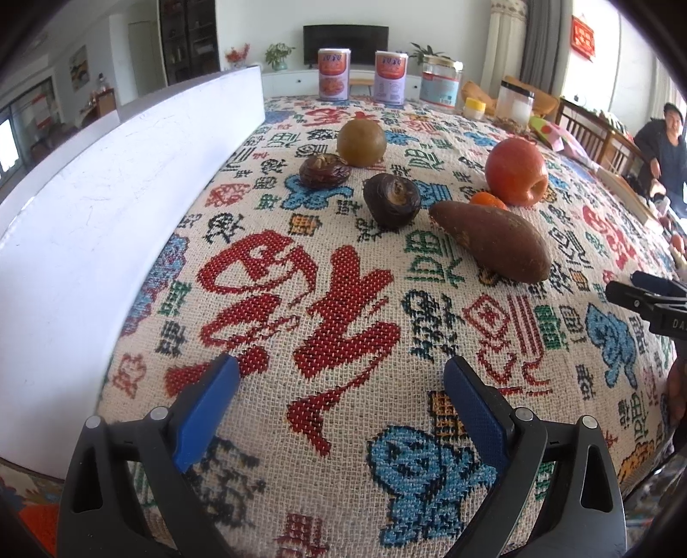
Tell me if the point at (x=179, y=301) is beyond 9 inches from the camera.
No
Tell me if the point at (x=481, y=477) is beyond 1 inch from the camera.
Yes
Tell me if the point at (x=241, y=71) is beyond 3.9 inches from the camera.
Yes
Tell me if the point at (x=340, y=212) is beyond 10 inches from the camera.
No
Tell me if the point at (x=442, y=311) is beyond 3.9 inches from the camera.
Yes
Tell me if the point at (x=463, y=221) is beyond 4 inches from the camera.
Yes
